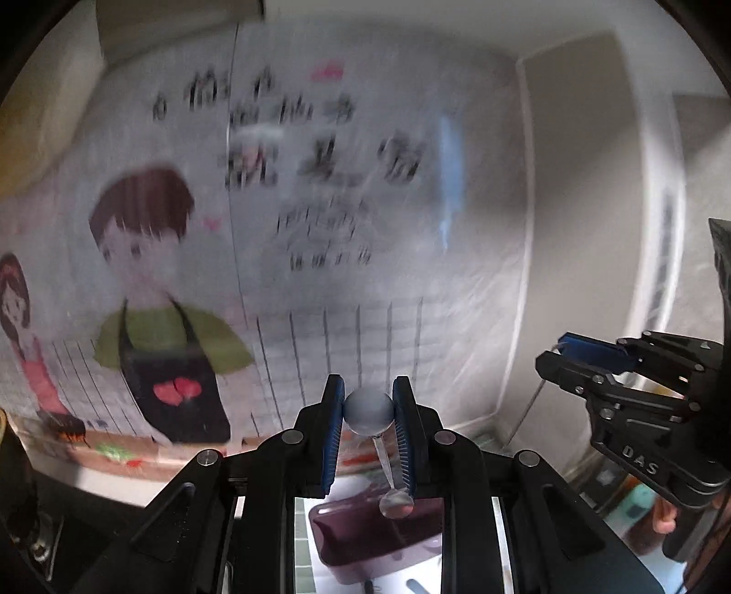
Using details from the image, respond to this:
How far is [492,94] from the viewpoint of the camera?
274 mm

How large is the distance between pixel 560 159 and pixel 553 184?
40mm

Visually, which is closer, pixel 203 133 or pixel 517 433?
pixel 203 133

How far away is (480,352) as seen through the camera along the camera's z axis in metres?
0.42

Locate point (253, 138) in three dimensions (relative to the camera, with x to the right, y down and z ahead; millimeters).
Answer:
(-121, -182, 243)

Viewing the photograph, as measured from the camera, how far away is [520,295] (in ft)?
1.31

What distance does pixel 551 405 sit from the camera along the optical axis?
0.35 m

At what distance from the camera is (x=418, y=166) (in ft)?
0.97

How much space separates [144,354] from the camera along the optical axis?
29.3cm

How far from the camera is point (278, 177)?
0.27 metres

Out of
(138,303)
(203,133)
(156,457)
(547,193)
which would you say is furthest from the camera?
(156,457)

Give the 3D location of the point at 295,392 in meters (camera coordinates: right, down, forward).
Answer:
(-0.098, 0.116, 0.367)

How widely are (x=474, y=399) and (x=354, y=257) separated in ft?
1.09

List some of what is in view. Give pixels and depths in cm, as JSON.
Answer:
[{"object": "blurred wall poster", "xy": [192, 283], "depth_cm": 28.3}, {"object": "round grey knob", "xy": [368, 410], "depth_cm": 11.1}, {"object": "dark purple box", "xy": [366, 544], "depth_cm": 24.0}]

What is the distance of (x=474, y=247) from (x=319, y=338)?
0.773 ft

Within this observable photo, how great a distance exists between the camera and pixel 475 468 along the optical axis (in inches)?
2.52

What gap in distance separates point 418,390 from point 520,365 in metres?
0.18

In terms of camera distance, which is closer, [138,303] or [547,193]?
[138,303]
